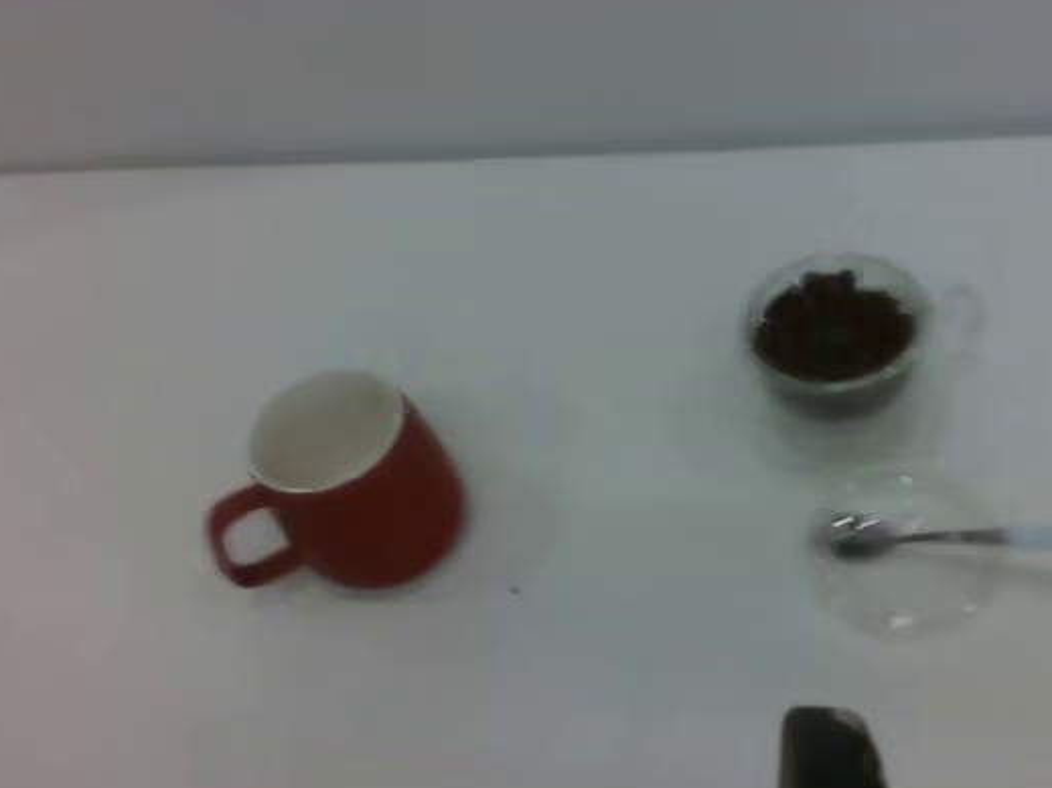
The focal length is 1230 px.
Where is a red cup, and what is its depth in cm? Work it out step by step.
Position in the image: (353, 475)
Edge pixels: (335, 371), (335, 580)
Span in the image = 580 - 371 = 209 px
Actual span ≈ 10.2 cm
Depth = focal length × actual span / span in the image = 1230 × 10.2 / 209 = 60.0 cm
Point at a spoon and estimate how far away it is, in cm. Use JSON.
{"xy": [854, 535], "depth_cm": 57.7}
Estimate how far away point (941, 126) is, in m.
0.728
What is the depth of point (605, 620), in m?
0.579
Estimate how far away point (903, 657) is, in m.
0.536
